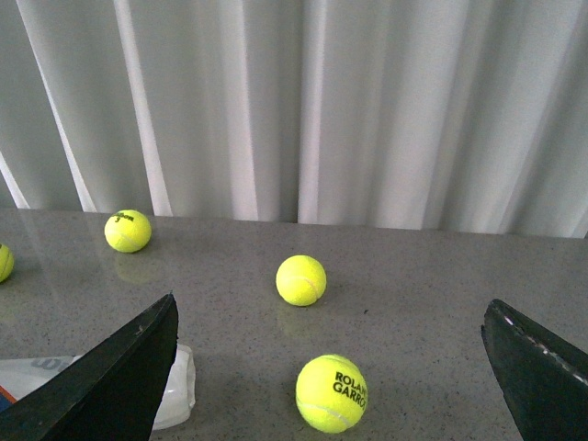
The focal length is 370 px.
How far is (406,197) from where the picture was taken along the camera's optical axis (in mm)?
671

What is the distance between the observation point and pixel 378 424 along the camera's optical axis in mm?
357

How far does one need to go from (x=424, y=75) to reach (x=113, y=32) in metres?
0.49

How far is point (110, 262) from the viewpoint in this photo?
0.58 m

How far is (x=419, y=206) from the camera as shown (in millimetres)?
679

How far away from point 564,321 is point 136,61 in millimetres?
721

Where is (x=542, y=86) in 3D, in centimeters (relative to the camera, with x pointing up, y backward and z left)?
(20.8, -54.6, -37.4)

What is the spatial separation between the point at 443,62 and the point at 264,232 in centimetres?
40.1

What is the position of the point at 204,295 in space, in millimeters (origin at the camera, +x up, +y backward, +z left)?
(-100, -519, 128)

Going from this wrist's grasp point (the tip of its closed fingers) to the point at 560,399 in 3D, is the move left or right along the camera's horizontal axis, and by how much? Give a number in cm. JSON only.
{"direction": "right", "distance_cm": 4.6}

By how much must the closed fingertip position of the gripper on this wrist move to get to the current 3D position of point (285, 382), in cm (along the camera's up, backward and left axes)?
(-14.9, -29.5, 1.8)

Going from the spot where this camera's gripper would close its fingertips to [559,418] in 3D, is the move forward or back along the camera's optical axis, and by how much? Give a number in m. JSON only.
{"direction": "back", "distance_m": 0.026}

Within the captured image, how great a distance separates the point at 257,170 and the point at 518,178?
1.504ft

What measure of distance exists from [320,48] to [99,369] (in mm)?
547

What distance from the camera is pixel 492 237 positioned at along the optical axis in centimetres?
68.2

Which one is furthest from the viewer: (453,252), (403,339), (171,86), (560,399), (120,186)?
(120,186)

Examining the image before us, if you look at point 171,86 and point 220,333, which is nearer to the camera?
point 220,333

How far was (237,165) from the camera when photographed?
664mm

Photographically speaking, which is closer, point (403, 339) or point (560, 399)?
point (560, 399)

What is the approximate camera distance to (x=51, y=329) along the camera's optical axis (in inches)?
18.01

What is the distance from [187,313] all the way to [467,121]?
0.55 meters

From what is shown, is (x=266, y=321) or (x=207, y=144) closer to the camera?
(x=266, y=321)

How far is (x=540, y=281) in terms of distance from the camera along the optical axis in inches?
22.26

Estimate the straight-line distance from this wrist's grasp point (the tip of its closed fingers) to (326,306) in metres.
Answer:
0.42

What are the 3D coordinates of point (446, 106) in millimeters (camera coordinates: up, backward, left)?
(186, -569, -239)

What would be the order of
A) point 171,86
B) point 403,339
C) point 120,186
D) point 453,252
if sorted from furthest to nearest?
point 120,186 → point 453,252 → point 171,86 → point 403,339

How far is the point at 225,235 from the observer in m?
0.67
